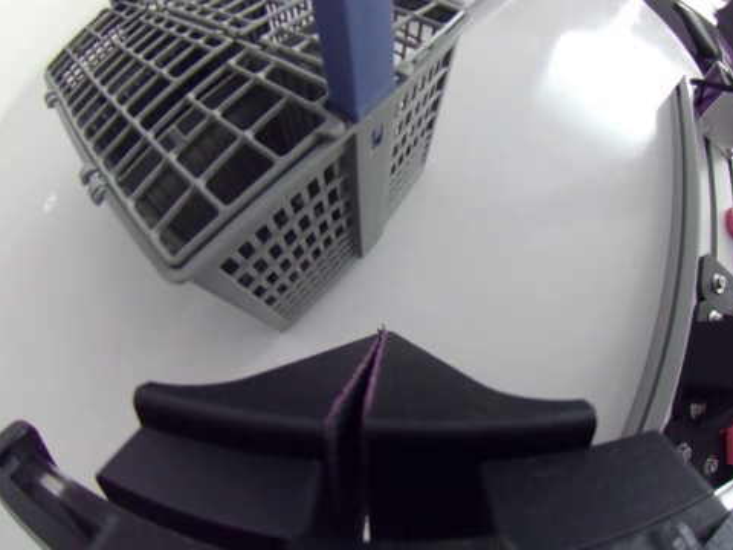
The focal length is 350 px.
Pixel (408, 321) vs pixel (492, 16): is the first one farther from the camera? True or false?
False

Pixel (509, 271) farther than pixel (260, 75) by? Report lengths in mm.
103

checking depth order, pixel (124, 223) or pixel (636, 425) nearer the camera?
pixel (124, 223)

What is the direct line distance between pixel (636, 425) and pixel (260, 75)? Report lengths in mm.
271

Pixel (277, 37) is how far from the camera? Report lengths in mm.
103

